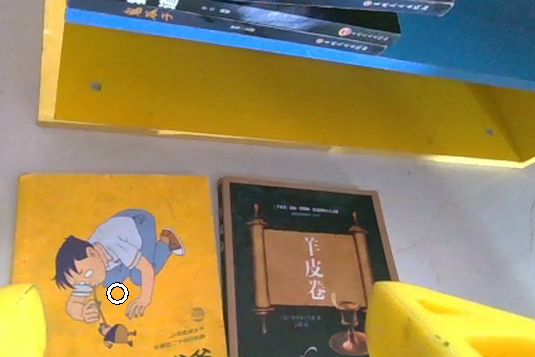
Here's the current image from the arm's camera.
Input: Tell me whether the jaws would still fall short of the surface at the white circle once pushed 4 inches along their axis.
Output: Yep.
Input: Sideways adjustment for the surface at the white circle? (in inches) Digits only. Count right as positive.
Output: -2.3
